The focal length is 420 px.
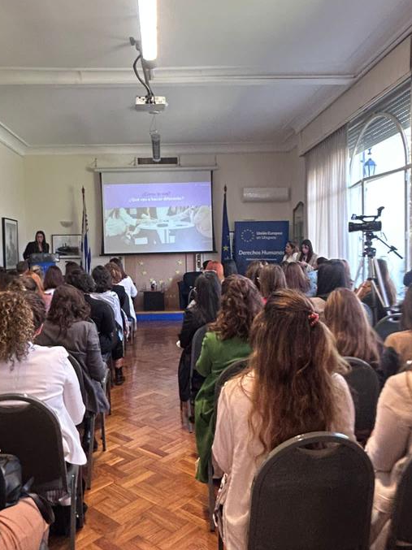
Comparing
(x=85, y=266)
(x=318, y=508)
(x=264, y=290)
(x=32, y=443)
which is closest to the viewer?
(x=318, y=508)

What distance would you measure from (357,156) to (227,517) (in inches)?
236

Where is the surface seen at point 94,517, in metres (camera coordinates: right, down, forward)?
(-0.61, 1.31, 2.22)

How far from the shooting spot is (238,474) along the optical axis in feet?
4.35

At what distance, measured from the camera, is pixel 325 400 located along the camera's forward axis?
4.24 ft

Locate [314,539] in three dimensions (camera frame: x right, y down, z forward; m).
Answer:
(0.32, 0.79, 1.28)

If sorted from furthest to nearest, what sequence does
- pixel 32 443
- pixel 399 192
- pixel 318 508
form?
1. pixel 399 192
2. pixel 32 443
3. pixel 318 508

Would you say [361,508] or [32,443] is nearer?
[361,508]

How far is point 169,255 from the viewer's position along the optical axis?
31.3ft

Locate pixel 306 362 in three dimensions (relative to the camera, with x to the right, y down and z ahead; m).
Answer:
(0.30, 0.27, 1.29)

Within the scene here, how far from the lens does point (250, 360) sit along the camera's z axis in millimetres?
1385

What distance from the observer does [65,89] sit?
5755 millimetres

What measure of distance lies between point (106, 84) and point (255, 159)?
5.05 m

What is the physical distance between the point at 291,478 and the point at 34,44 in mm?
4903

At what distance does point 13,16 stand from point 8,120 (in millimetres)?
3550

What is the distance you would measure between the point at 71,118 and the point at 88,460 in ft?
20.2

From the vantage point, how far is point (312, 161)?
8025 mm

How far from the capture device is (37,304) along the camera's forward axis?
210cm

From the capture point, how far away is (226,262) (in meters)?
7.47

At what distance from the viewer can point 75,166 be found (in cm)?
925

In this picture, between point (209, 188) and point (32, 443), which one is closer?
point (32, 443)

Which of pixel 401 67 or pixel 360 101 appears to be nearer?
pixel 401 67

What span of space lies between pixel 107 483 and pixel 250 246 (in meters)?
7.51
